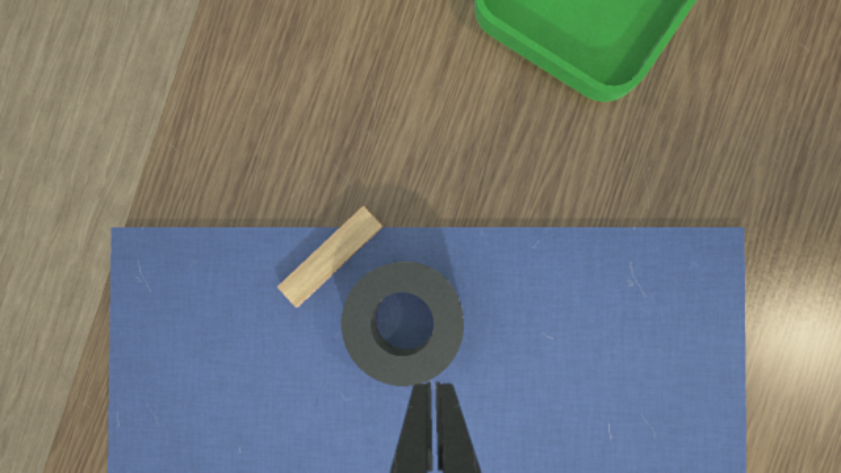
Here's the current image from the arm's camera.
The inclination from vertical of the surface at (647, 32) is 90 deg.
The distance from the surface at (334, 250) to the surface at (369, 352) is 6 cm.
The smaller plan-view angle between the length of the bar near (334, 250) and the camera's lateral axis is 43 deg.
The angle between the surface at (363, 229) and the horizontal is 0 deg.
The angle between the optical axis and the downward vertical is 4 deg.
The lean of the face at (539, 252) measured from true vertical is 90 deg.
